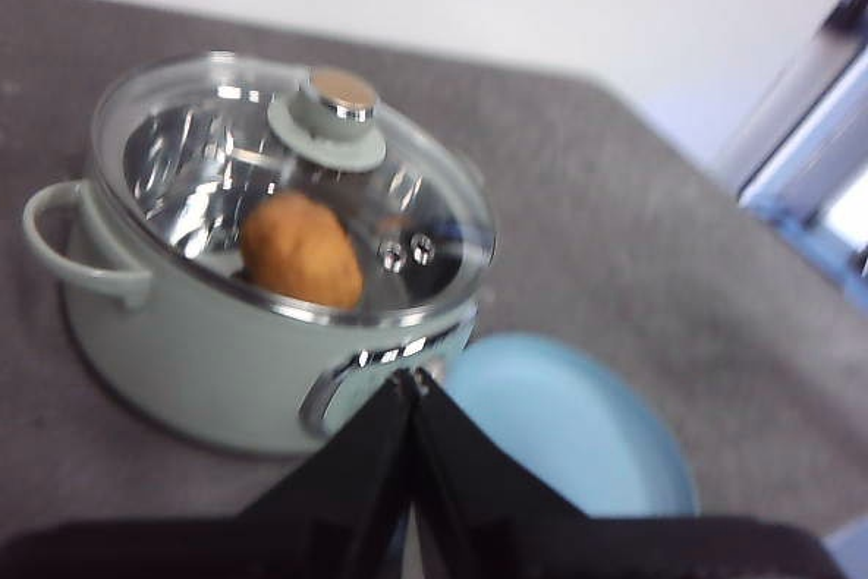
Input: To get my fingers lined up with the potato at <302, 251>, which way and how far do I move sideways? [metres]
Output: Left: 0.06 metres
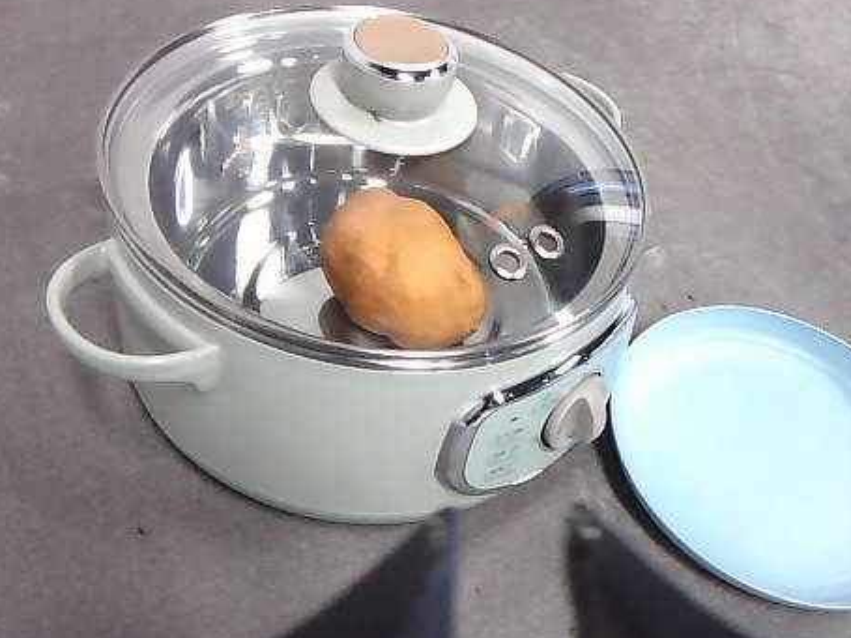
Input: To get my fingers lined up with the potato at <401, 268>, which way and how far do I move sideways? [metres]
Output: Left: 0.05 metres
